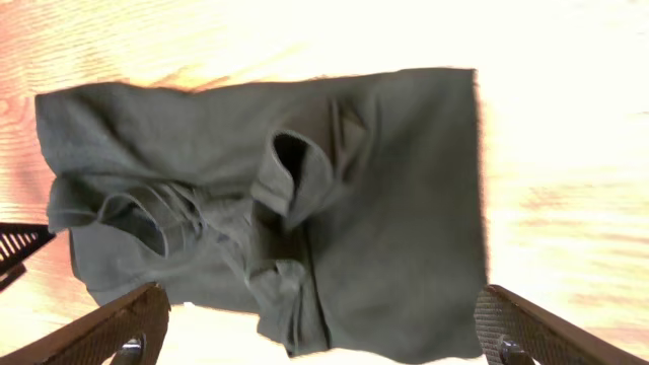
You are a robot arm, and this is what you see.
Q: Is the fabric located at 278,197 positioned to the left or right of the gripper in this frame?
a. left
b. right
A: a
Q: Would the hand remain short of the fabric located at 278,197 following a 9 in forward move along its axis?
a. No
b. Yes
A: a
